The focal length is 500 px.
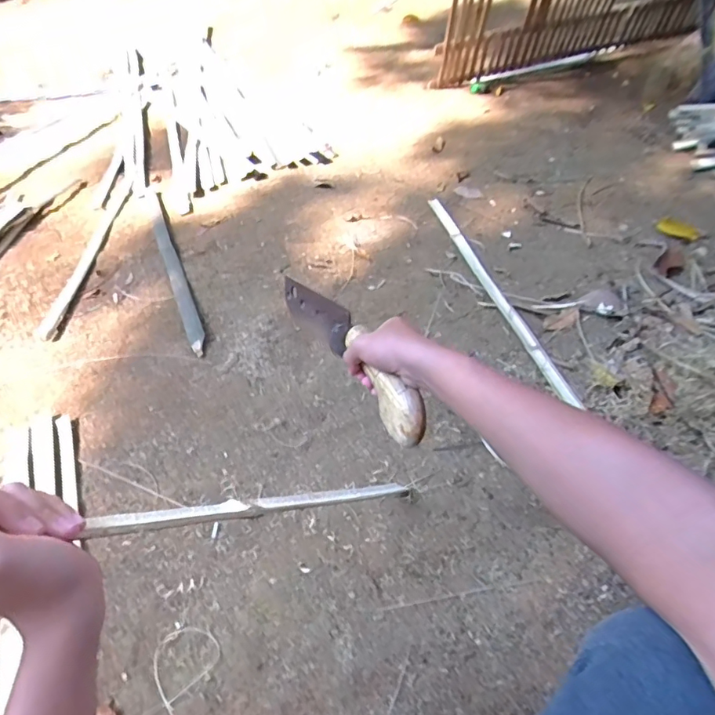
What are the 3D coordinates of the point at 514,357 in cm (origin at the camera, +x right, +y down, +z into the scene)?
(33.8, 0.1, 106.6)

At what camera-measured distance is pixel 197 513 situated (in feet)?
1.45

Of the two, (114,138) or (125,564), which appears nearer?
(125,564)

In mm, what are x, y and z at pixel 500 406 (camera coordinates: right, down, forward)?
(120, 41, 415)

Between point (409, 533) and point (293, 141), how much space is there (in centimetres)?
174.8

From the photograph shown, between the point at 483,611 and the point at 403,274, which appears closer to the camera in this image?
the point at 483,611

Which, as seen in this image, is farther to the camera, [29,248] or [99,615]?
[29,248]

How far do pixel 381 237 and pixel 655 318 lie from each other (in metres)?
0.74

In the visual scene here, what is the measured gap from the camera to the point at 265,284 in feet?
4.30

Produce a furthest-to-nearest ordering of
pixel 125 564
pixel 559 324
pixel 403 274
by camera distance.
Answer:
pixel 403 274 → pixel 559 324 → pixel 125 564

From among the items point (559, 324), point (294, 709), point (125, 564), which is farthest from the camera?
point (559, 324)

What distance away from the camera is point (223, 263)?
4.511 feet

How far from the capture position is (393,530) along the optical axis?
81.6 centimetres

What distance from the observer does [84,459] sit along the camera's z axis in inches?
37.87

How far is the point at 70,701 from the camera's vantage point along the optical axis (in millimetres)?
289

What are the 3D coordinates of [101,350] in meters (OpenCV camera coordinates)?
(-0.612, -0.018, 1.187)

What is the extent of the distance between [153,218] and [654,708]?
1.74 metres

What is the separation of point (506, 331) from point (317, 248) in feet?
2.01

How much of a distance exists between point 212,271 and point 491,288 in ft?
2.42

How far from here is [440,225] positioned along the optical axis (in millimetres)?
1484

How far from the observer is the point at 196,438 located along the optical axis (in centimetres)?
97.5

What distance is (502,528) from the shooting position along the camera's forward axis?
81.5 centimetres

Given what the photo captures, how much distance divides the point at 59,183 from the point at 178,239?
0.78 meters
